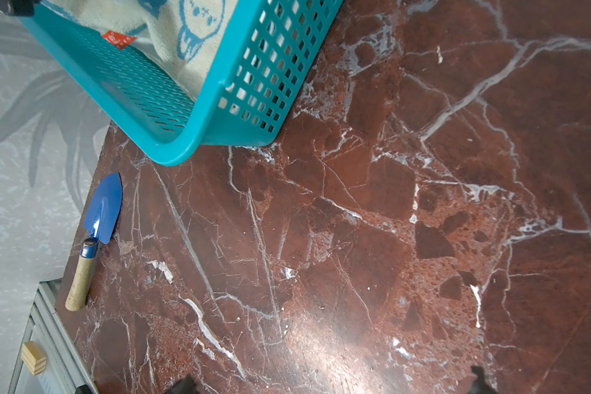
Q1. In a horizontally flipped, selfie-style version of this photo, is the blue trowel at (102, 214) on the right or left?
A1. Right.

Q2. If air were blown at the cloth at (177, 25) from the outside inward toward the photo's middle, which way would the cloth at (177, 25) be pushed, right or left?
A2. Right.

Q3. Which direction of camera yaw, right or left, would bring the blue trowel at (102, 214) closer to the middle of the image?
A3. Left.

